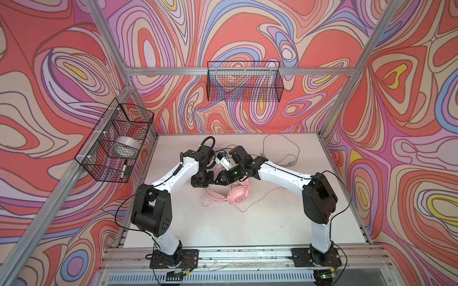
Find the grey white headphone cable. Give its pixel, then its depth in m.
(299, 152), 1.141 m
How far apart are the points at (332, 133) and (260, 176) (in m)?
0.819
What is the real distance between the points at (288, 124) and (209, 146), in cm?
72.9
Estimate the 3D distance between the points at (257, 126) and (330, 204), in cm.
81.2
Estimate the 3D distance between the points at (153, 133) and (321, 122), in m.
1.188
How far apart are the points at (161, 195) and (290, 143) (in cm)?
96.3
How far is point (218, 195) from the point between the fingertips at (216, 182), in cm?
6.6
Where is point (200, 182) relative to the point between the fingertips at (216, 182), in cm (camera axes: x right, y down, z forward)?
-6.6, -1.1, -6.7
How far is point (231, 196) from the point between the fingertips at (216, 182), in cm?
10.5
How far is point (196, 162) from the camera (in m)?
0.611
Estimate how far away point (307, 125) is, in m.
1.262
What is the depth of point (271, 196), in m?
0.948
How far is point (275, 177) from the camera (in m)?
0.593
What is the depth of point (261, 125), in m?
1.246
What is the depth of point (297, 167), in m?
1.066
